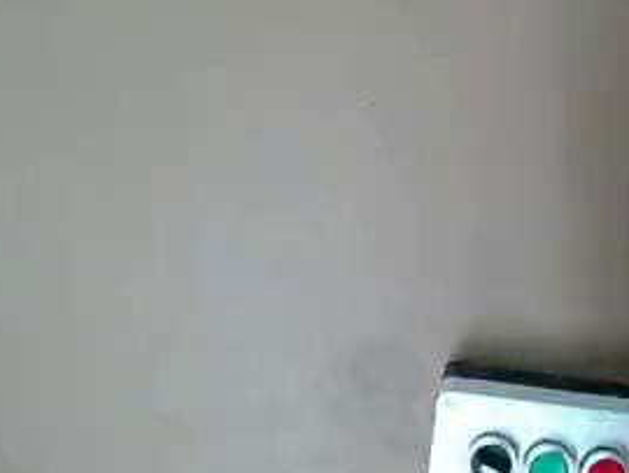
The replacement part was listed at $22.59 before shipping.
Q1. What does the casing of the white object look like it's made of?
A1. Probably plastic

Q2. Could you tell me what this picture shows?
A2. A white box with a black, a green and a red round control on it sits in the bottom-right corner, against a plain greyish surface.

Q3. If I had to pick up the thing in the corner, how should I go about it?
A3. Hold it by the sides of its casing and avoid pressing any of the round controls.

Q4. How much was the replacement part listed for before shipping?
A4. It was listed at $22.59.

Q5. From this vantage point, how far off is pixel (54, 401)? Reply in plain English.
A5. In camera coordinates, pixel (54, 401) has a depth of 63.1 cm.

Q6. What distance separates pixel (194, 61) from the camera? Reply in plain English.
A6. Pixel (194, 61) is at a depth of 58.4 cm.

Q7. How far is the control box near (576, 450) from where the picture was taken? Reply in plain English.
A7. The distance from the camera to the control box near (576, 450) is 50.1 cm.

